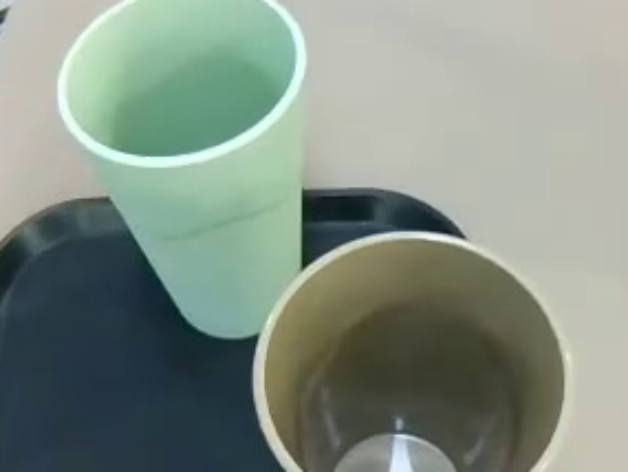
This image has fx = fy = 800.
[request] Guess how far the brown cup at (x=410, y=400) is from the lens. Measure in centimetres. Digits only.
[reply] 31.9
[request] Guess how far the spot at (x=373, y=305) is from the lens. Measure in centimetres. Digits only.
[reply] 25.1
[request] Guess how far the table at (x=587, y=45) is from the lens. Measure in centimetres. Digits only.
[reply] 48.3
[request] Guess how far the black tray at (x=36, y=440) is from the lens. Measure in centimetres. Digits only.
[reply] 36.7
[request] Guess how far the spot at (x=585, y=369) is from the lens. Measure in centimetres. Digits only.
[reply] 36.9
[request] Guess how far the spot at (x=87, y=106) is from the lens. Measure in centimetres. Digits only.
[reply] 28.4
